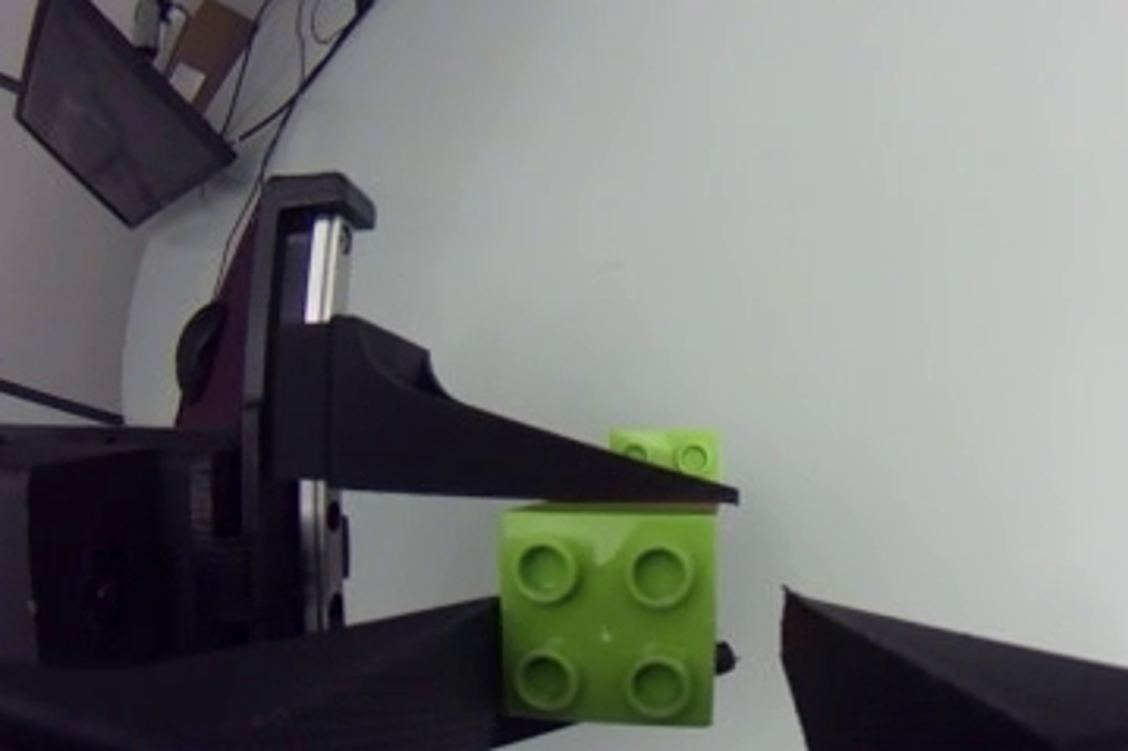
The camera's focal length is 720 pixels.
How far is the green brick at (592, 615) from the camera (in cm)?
10.6
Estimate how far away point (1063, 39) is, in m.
0.285
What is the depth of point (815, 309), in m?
0.332
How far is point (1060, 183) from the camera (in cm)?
27.6
